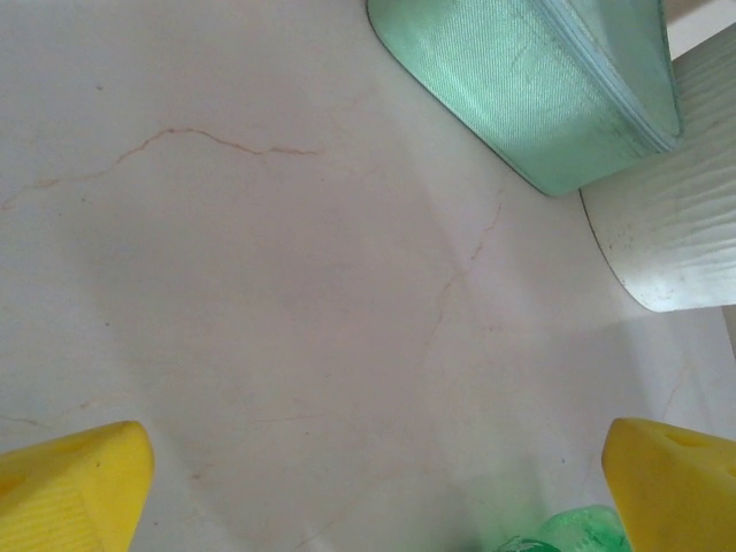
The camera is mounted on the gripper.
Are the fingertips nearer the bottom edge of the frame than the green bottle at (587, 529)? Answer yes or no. No.
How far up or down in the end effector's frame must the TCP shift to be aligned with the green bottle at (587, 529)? Down by 133 mm.
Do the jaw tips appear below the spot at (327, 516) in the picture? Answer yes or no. No.
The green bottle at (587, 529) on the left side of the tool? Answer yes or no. No.
